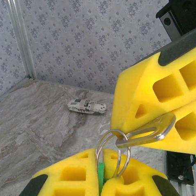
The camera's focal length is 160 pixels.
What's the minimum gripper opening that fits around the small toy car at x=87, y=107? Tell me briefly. That'd be about 5.5 cm.
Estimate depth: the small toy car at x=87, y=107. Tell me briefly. 63.2 cm or so.
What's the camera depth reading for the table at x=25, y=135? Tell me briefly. Roughly 56.2 cm.
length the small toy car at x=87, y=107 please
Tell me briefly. About 15.9 cm.
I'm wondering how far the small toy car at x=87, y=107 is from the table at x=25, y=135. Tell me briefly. Around 24.2 cm, point to point.
